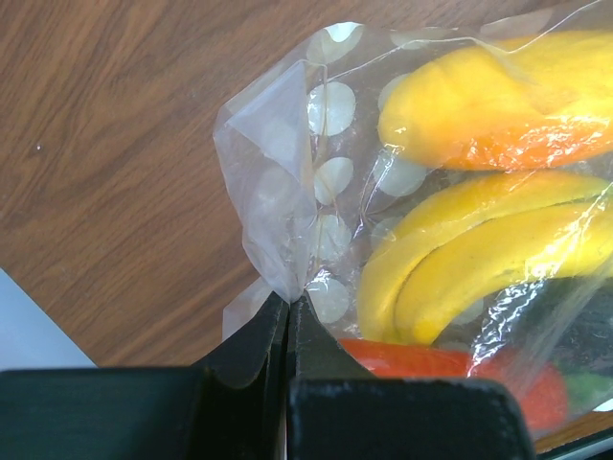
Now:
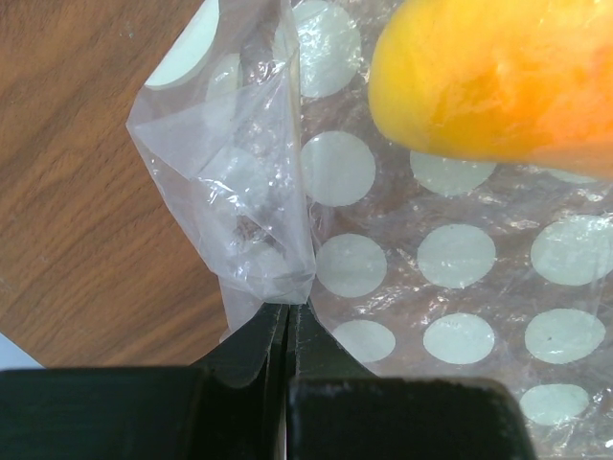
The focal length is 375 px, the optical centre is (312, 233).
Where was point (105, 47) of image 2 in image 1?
[177, 102]
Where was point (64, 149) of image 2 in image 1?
[136, 166]
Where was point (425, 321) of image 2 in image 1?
hidden
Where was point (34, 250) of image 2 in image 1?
[96, 243]
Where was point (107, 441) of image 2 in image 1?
on the gripper
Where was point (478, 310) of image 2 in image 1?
hidden
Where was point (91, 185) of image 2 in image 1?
[150, 191]
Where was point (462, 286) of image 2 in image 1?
hidden
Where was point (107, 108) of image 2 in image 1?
[171, 139]
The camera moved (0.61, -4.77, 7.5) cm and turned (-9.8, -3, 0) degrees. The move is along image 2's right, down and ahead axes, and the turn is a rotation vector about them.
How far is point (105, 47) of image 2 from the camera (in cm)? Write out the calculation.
Same point in image 1: (177, 102)
Lens distortion: small
With the camera's turn undone = (177, 102) rotated by (9.8, 3, 0) degrees = (189, 28)
Disparity in x = 189 − 105 = 84 px
Pixels from centre = 189 − 312 = -123 px
Depth = (focal length × move right − pixels from centre × move ahead) / disparity = (375 × 0.61 − (-123) × 7.5) / 84 = (228.75 − (-922.5)) / 84 = 1151.25 / 84 = 13.7 cm
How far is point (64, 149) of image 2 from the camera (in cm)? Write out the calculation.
Same point in image 1: (136, 166)
Lens distortion: small
With the camera's turn undone = (136, 166) rotated by (9.8, 3, 0) degrees = (152, 99)
Disparity in x = 152 − 64 = 88 px
Pixels from centre = 152 − 312 = -160 px
Depth = (focal length × move right − pixels from centre × move ahead) / disparity = (375 × 0.61 − (-160) × 7.5) / 88 = (228.75 − (-1200)) / 88 = 1428.75 / 88 = 16.2 cm
